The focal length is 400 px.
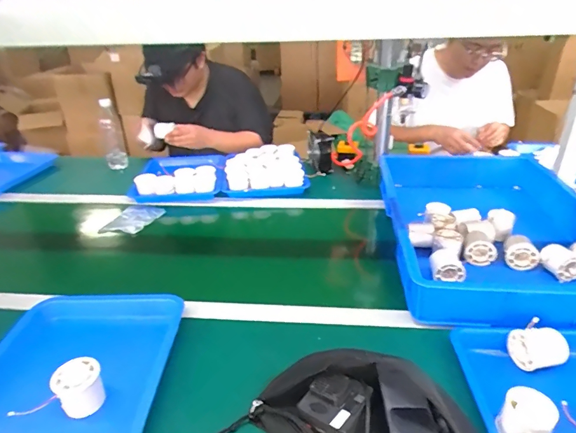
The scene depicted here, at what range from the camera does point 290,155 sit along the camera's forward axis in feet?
4.03

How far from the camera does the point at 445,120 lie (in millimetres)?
1468

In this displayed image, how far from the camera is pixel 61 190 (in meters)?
1.21

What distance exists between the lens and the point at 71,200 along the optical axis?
1.15 meters

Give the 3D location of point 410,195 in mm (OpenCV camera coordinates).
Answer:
(349, -59, 1147)

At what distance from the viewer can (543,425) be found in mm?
462

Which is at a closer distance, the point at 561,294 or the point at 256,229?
the point at 561,294

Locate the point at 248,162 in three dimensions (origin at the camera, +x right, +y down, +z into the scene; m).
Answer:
(-0.116, -0.156, 1.170)

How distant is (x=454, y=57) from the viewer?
4.179 feet

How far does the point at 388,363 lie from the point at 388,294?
33.95 inches

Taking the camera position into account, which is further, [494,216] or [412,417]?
[494,216]

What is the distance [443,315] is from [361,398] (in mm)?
239

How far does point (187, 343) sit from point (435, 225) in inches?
21.29

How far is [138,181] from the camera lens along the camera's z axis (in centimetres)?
110.8

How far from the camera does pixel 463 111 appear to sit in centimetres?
144.3

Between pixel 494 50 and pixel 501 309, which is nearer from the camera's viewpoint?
pixel 501 309

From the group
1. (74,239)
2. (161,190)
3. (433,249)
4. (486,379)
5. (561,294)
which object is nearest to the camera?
(486,379)

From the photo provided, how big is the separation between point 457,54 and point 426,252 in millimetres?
775

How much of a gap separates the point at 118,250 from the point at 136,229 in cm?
11.7

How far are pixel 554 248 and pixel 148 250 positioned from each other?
92.6 centimetres

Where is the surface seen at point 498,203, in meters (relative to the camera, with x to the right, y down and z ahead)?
(0.579, -0.036, 1.107)

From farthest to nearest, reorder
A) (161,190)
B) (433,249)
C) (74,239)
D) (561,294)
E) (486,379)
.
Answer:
(161,190)
(74,239)
(433,249)
(561,294)
(486,379)

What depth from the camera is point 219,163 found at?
1.21 meters
